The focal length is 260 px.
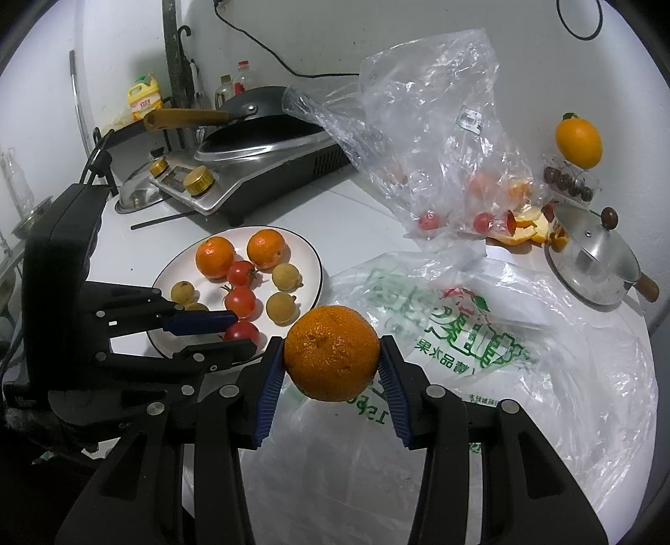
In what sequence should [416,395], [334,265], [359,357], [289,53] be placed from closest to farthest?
[416,395] < [359,357] < [334,265] < [289,53]

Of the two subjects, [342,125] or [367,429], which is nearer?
[367,429]

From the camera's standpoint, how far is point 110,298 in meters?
0.13

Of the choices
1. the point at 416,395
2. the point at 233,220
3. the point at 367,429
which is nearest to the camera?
the point at 416,395

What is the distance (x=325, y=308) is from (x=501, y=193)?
0.28 m

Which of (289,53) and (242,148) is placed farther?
(289,53)

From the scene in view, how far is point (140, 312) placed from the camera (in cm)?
14.2

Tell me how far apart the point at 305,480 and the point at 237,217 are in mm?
318

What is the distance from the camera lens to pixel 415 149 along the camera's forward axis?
0.27 m

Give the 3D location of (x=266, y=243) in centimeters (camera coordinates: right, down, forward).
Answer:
(-6.2, -2.9, 24.1)

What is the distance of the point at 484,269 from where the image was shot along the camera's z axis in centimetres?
15.5

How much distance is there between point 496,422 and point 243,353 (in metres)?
0.15

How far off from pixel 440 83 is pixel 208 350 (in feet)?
1.12

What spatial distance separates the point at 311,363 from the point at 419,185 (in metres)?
0.26

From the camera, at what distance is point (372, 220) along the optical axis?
0.34 m

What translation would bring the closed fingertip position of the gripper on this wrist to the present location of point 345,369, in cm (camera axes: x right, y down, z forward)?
(0.5, 0.1, -3.3)

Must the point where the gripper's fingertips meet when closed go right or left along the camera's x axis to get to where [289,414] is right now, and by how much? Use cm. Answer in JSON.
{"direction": "left", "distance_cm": 3.0}

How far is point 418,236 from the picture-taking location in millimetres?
300

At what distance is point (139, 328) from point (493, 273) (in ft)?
0.83

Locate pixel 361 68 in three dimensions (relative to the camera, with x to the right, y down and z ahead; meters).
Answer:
(0.033, -0.218, 0.209)

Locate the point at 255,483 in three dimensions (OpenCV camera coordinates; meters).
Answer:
(-0.049, 0.137, 0.122)

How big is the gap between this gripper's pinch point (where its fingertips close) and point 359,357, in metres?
0.03

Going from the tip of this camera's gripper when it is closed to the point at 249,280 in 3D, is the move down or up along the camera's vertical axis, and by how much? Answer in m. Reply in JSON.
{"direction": "up", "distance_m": 0.030}

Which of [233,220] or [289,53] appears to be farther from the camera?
[289,53]

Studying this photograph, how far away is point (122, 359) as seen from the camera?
3.87 inches

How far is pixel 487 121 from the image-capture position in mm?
230

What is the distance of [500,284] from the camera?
153 millimetres
